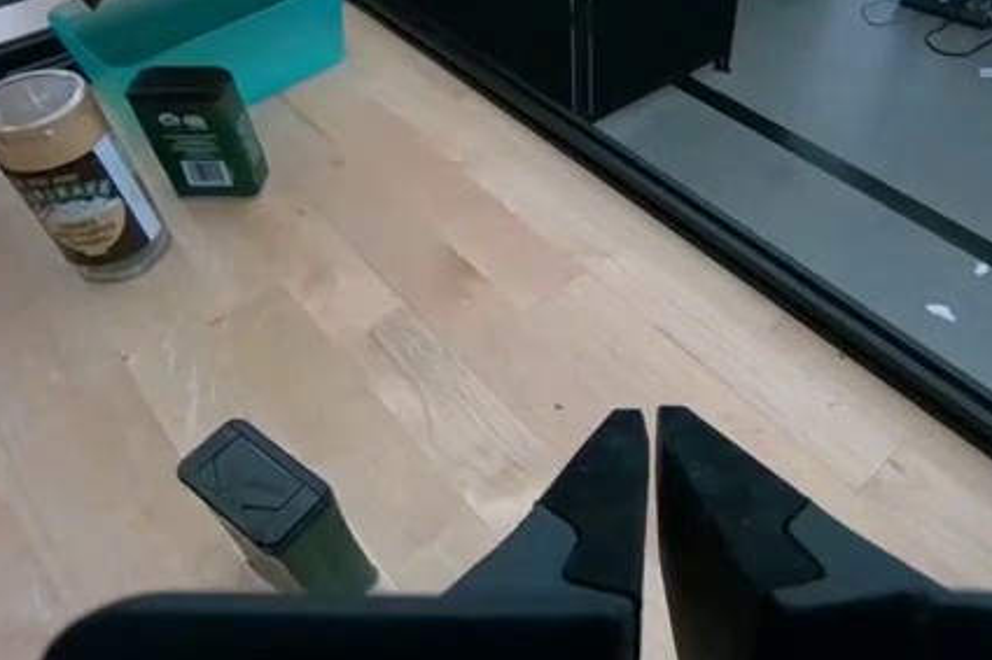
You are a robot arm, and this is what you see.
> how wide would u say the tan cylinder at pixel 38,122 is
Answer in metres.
0.058 metres
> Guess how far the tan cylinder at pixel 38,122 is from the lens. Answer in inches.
14.8 inches
